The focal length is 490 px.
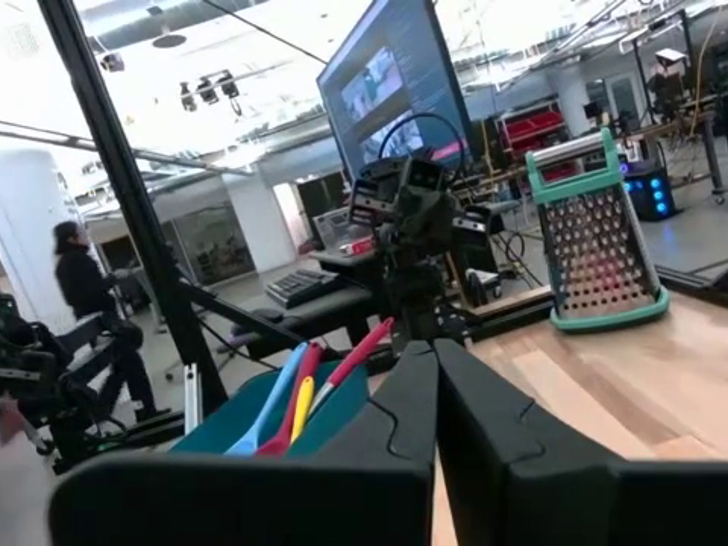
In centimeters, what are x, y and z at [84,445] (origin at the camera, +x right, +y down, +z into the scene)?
(-45.5, 28.0, 81.4)

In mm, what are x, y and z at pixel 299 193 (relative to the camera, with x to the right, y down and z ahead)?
(-675, -841, 5230)

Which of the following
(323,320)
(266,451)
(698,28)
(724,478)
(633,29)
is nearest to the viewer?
(724,478)

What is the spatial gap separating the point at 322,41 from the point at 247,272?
2407 mm

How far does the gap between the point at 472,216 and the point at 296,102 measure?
15.771ft

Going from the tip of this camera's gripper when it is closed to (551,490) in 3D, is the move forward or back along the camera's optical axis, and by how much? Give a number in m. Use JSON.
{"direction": "back", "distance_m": 0.061}

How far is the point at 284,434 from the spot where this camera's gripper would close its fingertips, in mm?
501

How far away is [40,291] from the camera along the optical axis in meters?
4.03

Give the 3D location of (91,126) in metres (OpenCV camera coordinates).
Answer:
(-0.394, -0.212, 0.727)

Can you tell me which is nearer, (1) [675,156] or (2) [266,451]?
(2) [266,451]

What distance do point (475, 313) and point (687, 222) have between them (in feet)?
13.85

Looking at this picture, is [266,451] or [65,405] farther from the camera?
[65,405]

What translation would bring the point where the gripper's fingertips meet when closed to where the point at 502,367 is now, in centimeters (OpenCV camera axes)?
(17.0, 10.8, 53.8)

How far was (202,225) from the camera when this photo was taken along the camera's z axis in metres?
5.19

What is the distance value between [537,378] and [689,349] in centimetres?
16.8

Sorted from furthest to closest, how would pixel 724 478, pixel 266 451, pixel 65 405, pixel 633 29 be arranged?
1. pixel 633 29
2. pixel 65 405
3. pixel 266 451
4. pixel 724 478

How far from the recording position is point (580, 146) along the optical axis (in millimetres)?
633

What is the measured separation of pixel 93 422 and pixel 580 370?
764mm

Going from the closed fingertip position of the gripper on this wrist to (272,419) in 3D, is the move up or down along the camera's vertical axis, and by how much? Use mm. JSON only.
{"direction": "down", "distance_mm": 165}

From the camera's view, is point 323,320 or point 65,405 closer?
point 65,405

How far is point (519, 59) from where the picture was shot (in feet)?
16.58

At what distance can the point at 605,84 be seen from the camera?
197.71 inches

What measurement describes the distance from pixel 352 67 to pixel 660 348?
106.5 centimetres

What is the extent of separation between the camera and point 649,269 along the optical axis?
0.63 metres

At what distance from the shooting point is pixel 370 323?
1.12 meters

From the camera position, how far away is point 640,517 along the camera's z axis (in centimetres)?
3.4

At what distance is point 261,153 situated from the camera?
5.15 meters
